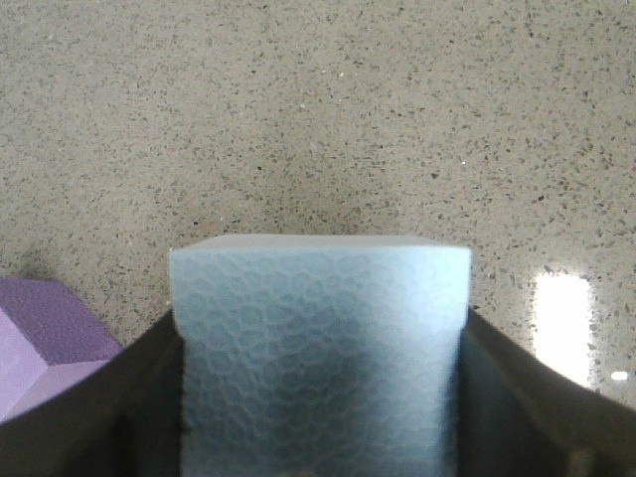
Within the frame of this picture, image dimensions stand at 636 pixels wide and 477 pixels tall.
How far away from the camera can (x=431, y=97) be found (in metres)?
0.258

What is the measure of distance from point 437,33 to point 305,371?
0.737 ft

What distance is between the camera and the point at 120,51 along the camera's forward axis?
30.3 cm

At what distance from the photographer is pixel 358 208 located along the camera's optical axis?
25.2 centimetres

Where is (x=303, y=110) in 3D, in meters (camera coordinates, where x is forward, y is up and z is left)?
(0.270, 0.059, 0.008)

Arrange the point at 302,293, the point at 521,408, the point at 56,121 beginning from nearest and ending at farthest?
the point at 521,408 < the point at 302,293 < the point at 56,121

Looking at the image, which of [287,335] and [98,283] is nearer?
[287,335]

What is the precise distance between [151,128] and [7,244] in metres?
0.108

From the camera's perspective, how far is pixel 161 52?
0.297 metres

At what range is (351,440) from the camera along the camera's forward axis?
95 millimetres

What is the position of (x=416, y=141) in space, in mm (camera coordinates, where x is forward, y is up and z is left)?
(254, 39, -51)

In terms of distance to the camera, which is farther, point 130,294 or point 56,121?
point 56,121

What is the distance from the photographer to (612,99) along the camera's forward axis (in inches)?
9.44

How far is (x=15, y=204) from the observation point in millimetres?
292

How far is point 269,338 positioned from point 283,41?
226 mm

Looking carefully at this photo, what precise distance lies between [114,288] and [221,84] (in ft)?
0.423

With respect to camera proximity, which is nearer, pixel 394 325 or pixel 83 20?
pixel 394 325

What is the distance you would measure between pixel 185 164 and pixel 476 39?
17.3cm

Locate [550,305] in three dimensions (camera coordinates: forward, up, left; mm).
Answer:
(224, -41, -106)

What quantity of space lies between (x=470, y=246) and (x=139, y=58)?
22.3 centimetres

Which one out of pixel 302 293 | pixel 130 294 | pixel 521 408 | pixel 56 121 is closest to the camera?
pixel 521 408

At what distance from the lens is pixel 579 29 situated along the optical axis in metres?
0.251

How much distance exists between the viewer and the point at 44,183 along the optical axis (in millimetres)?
291
